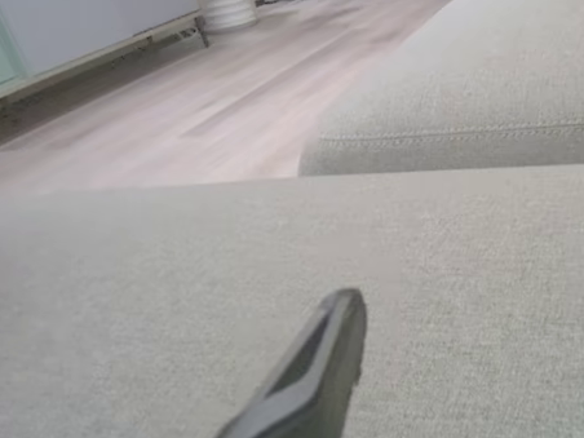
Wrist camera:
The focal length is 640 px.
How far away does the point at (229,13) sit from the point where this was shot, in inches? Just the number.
140
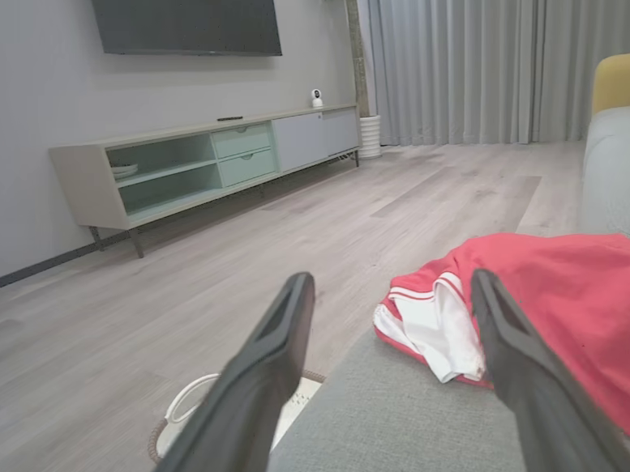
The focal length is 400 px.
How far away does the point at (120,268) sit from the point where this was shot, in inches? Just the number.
72
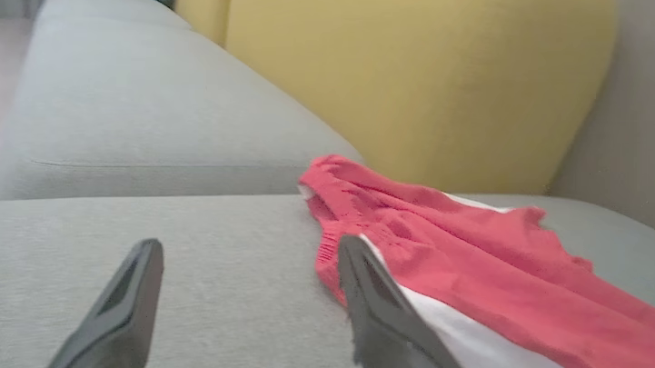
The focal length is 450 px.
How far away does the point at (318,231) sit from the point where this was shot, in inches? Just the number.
16
